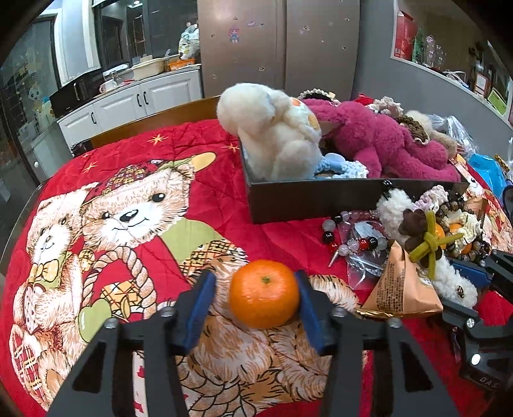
> will need to grip the tangerine @ (264, 290), how wide is it
Close to 3.6cm.
> So how far is the white plush @ (276, 128) from the tangerine @ (264, 290)?
Best guess: 9.8cm.
> Measure how far the dark box @ (310, 199) and the magenta plush @ (369, 138) are from each other.
The distance is about 10.6cm.
> Which is farther away in this picture, the tangerine @ (264, 290) or the white plush @ (276, 128)?
The white plush is farther.
